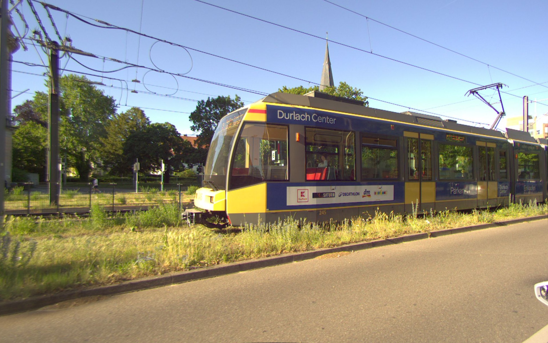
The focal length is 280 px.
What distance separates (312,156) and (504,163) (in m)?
9.89

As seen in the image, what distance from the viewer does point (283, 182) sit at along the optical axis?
6.34m

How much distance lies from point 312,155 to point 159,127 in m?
41.4

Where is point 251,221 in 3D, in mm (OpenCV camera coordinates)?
(-529, 977, 5995)

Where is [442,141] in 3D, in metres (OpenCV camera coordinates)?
(5.62, -1.03, 9.51)

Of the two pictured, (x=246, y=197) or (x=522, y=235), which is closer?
(x=246, y=197)

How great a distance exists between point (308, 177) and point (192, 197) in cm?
270

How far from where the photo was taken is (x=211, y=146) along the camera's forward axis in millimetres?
6000

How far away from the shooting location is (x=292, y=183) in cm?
642

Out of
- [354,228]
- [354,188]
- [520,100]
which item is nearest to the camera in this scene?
[354,228]

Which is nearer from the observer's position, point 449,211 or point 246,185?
point 246,185

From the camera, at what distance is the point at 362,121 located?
299 inches

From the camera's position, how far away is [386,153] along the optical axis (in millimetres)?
8081

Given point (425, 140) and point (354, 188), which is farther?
point (425, 140)

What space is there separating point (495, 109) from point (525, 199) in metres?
4.50

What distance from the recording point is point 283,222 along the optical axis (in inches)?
241

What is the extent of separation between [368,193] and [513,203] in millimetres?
7949

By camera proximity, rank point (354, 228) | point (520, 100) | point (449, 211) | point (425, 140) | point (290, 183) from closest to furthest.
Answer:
point (290, 183) → point (354, 228) → point (425, 140) → point (449, 211) → point (520, 100)

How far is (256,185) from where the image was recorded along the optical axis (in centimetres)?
608

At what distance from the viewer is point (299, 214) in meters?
6.61

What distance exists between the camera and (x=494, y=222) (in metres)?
8.72

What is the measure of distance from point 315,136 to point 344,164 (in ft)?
8.18

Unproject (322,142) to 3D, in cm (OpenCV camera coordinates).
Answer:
(167, -106, 1009)
